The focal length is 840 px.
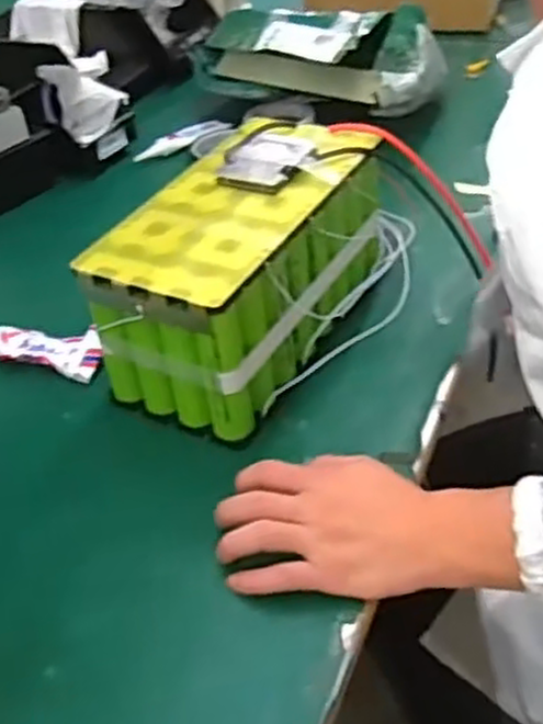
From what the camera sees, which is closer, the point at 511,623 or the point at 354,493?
the point at 354,493

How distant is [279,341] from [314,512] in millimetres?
156

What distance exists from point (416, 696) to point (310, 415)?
1.863 ft

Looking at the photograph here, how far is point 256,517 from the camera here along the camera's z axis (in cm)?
56.7

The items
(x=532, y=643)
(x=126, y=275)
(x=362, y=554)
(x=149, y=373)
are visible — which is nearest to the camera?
(x=362, y=554)

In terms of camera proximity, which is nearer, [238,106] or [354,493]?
[354,493]

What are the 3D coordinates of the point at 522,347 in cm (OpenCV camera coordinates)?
(19.4, -1.3, 66.1)

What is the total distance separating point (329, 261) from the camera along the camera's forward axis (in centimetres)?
71.0

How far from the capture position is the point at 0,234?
39.04 inches

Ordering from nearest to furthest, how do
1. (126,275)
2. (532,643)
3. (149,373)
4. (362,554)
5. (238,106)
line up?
(362,554) < (126,275) < (149,373) < (532,643) < (238,106)

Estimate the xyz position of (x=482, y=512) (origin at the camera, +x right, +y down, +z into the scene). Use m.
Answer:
(0.132, 0.094, 0.548)

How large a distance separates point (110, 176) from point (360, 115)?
33.5 cm

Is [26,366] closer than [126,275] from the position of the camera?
No

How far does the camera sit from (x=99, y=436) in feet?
2.306

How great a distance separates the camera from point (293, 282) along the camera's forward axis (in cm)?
66.7

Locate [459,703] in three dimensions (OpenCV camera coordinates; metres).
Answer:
(0.227, 0.413, 1.084)

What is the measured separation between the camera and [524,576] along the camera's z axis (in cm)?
51.7

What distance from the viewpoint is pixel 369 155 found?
2.354 feet

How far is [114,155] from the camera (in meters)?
1.058

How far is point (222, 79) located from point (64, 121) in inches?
8.82

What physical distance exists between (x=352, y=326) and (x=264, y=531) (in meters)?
0.269

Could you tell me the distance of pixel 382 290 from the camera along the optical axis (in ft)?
2.593

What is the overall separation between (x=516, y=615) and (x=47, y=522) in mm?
403
